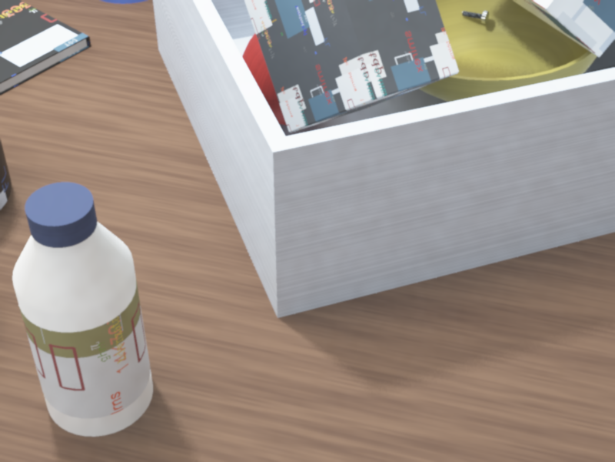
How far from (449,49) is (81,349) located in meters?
0.28

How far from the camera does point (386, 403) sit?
1.757ft

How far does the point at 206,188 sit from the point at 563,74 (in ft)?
0.80

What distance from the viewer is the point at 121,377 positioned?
19.65 inches

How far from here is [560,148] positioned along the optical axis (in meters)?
0.57

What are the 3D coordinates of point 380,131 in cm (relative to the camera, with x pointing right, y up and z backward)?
(3.7, 5.1, -51.5)

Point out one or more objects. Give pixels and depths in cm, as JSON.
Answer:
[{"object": "bolt", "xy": [477, 15], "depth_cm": 76.5}]

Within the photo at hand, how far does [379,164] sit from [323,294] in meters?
0.09

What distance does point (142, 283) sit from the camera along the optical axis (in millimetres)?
601

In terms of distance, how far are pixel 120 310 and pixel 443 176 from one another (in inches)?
7.54

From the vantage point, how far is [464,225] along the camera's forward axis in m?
0.58

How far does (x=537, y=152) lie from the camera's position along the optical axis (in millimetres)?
564

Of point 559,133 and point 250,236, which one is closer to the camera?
point 559,133

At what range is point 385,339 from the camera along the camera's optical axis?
569 millimetres

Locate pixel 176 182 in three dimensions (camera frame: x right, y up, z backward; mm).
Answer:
(-87, 32, -670)

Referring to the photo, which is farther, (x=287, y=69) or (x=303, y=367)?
(x=287, y=69)

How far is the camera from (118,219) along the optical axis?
64.4 cm

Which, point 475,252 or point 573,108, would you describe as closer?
point 573,108
